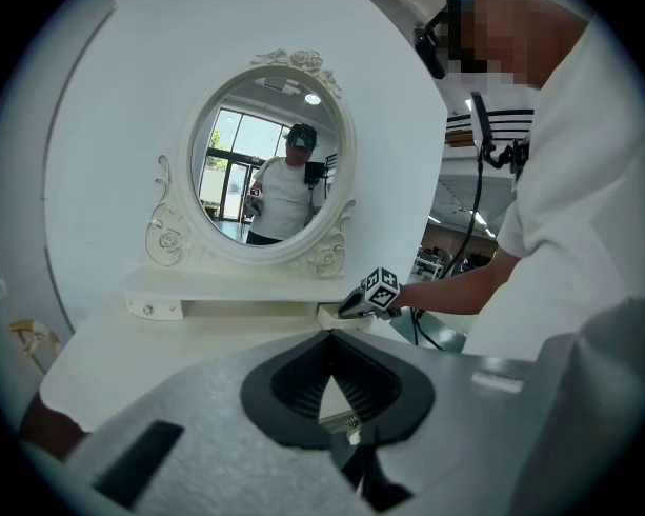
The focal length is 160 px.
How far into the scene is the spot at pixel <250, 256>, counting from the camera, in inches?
18.4 inches.
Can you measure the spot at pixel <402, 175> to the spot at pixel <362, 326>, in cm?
68.8 centimeters.
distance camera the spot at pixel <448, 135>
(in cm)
236.1 centimeters.
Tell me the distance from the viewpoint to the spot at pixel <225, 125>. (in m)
0.341 meters.
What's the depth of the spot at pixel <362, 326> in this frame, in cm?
48.7 centimeters.
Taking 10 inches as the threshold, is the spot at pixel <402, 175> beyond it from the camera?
Yes.
